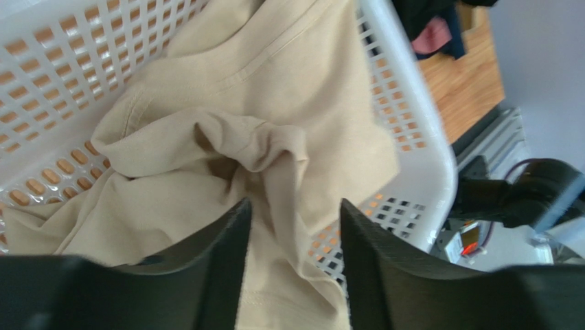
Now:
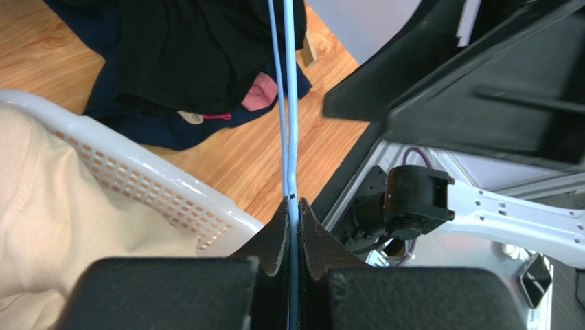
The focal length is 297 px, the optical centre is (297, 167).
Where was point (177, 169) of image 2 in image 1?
[416, 65]
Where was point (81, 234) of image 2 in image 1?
[343, 84]
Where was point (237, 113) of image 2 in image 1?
hidden
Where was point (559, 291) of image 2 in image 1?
out of view
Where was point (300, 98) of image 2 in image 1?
[452, 60]
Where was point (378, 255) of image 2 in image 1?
[456, 241]
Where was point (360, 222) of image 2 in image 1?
[465, 200]
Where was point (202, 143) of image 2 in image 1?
hidden
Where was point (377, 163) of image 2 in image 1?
[482, 153]
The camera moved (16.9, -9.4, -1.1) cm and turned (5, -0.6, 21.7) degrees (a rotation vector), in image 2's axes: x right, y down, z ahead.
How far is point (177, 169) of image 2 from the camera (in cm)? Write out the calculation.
Match in image 1: (416, 65)
Lens distortion: small
With the camera's turn undone = (416, 65) rotated by (-5, 0.6, -21.7) degrees = (376, 56)
Disparity in x = 376 - 177 = 199 px
Pixels from centre = 376 - 297 = 79 px
Depth = (focal length * move right - pixels from centre * move ahead) / disparity = (297 * 16.9 - 79 * (-1.1)) / 199 = (5019.3 - (-86.9)) / 199 = 5106.2 / 199 = 25.7 cm
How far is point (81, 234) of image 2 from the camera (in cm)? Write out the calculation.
Match in image 1: (343, 84)
Lens distortion: small
With the camera's turn undone = (343, 84) rotated by (-5, 0.6, -21.7) degrees = (317, 99)
Disparity in x = 317 - 81 = 236 px
Pixels from centre = 317 - 297 = 20 px
Depth = (focal length * move right - pixels from centre * move ahead) / disparity = (297 * 16.9 - 20 * (-1.1)) / 236 = (5019.3 - (-22)) / 236 = 5041.3 / 236 = 21.4 cm
